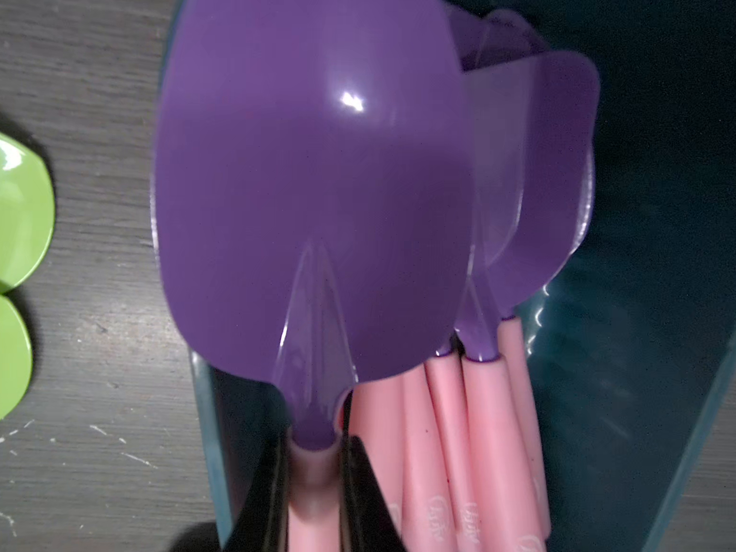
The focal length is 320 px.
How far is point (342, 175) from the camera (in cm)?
6.7
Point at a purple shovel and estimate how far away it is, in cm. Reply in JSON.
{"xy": [313, 225], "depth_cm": 7.0}
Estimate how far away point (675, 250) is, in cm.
10.6
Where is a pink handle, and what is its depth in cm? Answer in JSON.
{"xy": [510, 520], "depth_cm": 13.4}
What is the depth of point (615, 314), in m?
0.127
